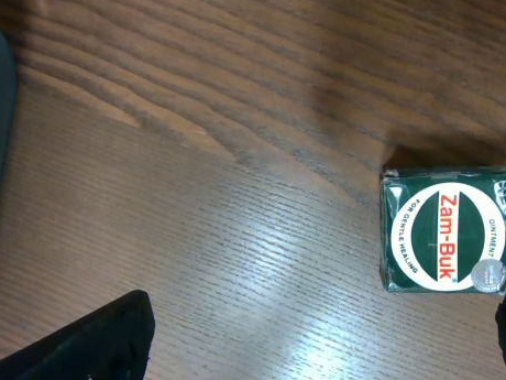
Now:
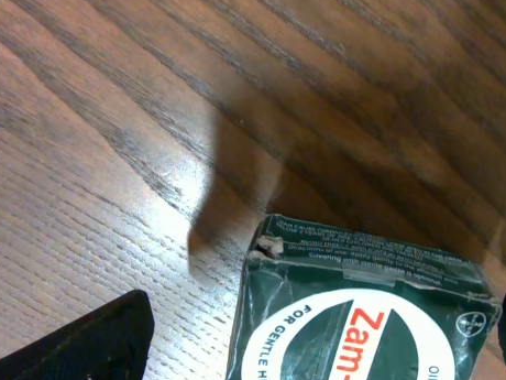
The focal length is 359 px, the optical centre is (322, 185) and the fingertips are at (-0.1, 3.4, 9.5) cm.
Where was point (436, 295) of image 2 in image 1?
[479, 177]
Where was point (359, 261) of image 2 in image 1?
[437, 172]
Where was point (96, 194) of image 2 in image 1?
[290, 186]
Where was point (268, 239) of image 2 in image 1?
[390, 171]
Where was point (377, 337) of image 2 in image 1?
[456, 210]
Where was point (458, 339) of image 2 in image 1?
[498, 199]
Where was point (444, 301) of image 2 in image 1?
[484, 179]
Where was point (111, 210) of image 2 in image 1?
[299, 193]
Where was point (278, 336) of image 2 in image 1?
[406, 220]
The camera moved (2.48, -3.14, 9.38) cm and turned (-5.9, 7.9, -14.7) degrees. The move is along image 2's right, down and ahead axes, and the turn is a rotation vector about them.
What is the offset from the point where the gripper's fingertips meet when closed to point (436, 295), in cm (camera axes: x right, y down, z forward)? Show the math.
Same point in image 1: (479, 177)
Lens distortion: small
Without the rotation = (479, 177) rotated by (5.9, -7.9, 14.7) degrees = (425, 174)
Disparity in y = 174 - 295 = -121 px
Pixels from centre = 174 - 185 = -11 px
Depth = (focal length × move down - pixels from centre × move ahead) / disparity = (359 × (-3.14) - (-11) × 9.38) / (-121) = (-1127.26 - (-103.18)) / (-121) = -1024.08 / (-121) = 8.5 cm
Right of the camera = (x - centre x) × depth / focal length = (436 - 322) × 8.5 / 359 = 2.7 cm
Down from the camera = (y - centre y) × depth / focal length = (295 - 185) × 8.5 / 359 = 2.6 cm
Offset = (right, down, depth) - fingertips = (2.7, 2.6, 8.5) - (-0.1, 3.4, 9.5) = (2.8, -0.8, -1.0) cm
If I closed now, would that point be between the fingertips? maybe
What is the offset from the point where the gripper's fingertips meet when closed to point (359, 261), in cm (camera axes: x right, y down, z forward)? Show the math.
Same point in image 1: (437, 172)
Lens distortion: small
Without the rotation = (437, 172) rotated by (5.9, -7.9, 14.7) degrees = (390, 159)
Disparity in y = 159 - 261 = -102 px
Pixels from centre = 159 - 185 = -26 px
Depth = (focal length × move down - pixels from centre × move ahead) / disparity = (359 × (-3.14) - (-26) × 9.38) / (-102) = (-1127.26 - (-243.88)) / (-102) = -883.38 / (-102) = 8.7 cm
Right of the camera = (x - centre x) × depth / focal length = (359 - 322) × 8.7 / 359 = 0.9 cm
Down from the camera = (y - centre y) × depth / focal length = (261 - 185) × 8.7 / 359 = 1.8 cm
Offset = (right, down, depth) - fingertips = (0.9, 1.8, 8.7) - (-0.1, 3.4, 9.5) = (1.0, -1.6, -0.8) cm
If I closed now, would that point be between the fingertips? maybe
